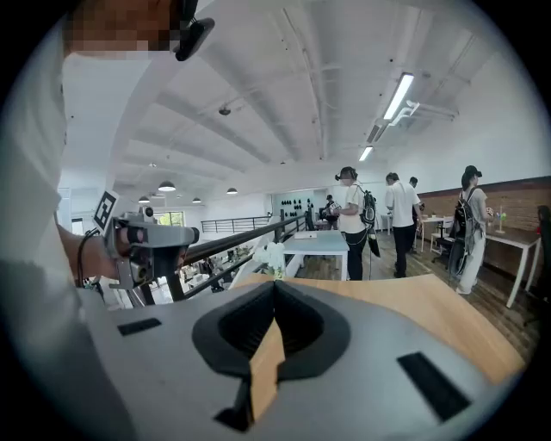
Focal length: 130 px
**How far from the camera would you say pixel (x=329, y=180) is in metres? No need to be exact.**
5.5 m

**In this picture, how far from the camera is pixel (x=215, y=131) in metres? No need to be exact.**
3.1 m

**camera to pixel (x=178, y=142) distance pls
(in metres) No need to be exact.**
3.3 m

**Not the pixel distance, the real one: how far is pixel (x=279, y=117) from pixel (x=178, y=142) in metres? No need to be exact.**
3.3 m

